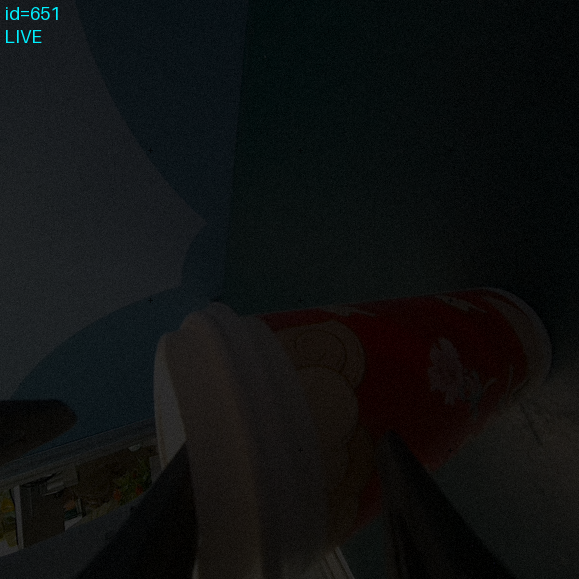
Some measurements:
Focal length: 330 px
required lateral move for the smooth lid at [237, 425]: left
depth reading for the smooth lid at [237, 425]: 8 centimeters
